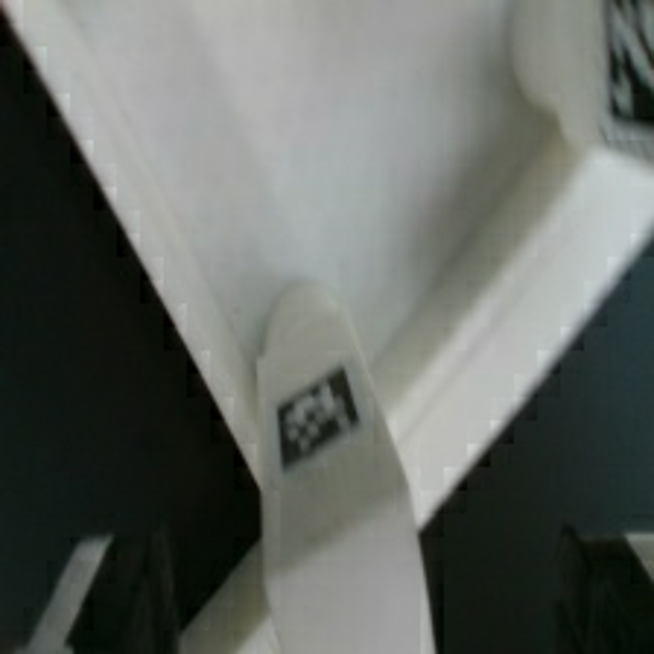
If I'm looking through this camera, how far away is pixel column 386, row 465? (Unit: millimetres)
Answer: approximately 97 millimetres
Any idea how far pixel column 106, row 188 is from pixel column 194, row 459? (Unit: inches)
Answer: approximately 2.8 inches
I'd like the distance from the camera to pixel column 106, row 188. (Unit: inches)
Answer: approximately 5.2 inches
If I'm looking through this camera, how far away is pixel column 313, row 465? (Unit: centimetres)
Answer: approximately 10.6 centimetres
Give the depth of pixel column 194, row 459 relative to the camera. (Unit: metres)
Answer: approximately 0.180 metres
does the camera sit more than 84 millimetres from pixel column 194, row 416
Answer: yes
